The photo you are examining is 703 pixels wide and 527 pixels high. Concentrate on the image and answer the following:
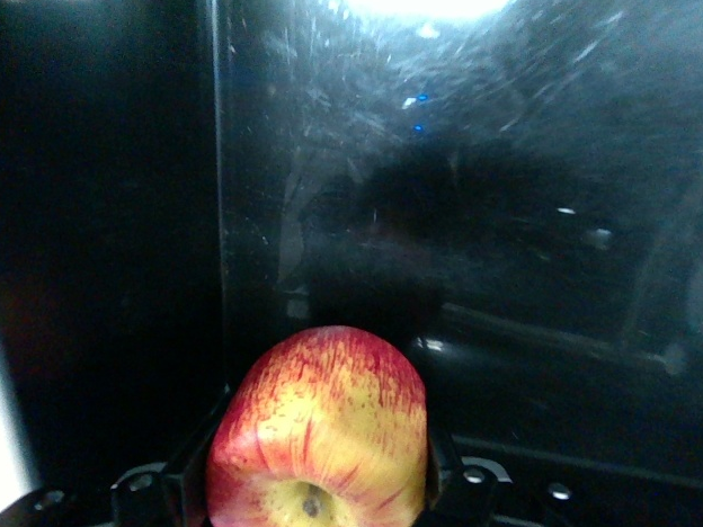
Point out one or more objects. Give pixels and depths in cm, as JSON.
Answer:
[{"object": "apple", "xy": [317, 425], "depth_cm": 11.3}]

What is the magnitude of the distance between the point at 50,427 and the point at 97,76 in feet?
0.291

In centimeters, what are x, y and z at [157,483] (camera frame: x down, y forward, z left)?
(5.6, 10.9, 4.9)

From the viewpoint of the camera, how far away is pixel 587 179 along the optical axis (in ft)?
0.491

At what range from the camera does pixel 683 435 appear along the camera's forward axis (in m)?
0.182

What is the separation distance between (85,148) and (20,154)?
1.7 centimetres

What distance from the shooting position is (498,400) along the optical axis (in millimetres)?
196

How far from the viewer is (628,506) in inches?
7.16

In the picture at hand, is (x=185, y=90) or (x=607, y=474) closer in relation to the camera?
(x=185, y=90)

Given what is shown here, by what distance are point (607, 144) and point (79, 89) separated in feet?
0.514

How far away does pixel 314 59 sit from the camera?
14.9 cm

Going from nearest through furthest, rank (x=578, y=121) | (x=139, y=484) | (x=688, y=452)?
(x=139, y=484) < (x=578, y=121) < (x=688, y=452)

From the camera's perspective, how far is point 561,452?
0.202 m

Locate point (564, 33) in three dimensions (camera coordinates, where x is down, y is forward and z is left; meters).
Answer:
(-0.071, 0.135, -0.066)

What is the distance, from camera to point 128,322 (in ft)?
0.419

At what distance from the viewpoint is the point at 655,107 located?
0.454ft

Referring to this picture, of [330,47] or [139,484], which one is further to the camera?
[330,47]

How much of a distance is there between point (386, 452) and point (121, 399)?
79mm
